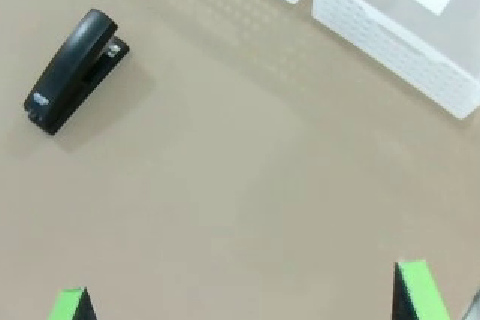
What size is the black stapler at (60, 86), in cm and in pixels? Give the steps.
Actual span: about 11.7 cm
Edges: (32, 120), (114, 24)
Apparent span = sqrt((114 - 32)^2 + (120 - 24)^2) = 126 px
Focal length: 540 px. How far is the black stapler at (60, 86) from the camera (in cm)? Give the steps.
Distance from the camera = focal length * actual span / apparent span = 540 * 11.7 / 126 = 50.1 cm
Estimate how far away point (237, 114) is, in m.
0.515
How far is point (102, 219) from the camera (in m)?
0.474
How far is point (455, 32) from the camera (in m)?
0.553
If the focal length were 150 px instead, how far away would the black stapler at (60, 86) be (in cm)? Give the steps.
Distance from the camera = focal length * actual span / apparent span = 150 * 11.7 / 126 = 13.9 cm
